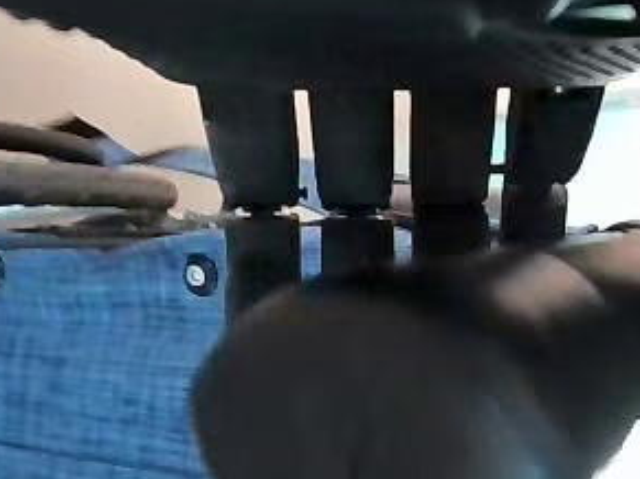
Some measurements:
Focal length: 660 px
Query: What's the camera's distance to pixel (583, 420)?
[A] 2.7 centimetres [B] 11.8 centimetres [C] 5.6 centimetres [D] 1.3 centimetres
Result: C
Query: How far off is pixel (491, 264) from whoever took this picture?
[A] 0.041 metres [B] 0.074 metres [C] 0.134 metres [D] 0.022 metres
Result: B
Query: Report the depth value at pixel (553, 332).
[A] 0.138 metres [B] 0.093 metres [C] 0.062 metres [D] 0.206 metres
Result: C
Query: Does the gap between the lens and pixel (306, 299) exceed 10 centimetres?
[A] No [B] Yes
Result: A
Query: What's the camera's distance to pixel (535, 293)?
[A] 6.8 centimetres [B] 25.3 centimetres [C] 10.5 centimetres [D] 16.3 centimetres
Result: A
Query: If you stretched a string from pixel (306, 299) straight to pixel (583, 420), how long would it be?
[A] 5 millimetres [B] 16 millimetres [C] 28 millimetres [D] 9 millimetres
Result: C
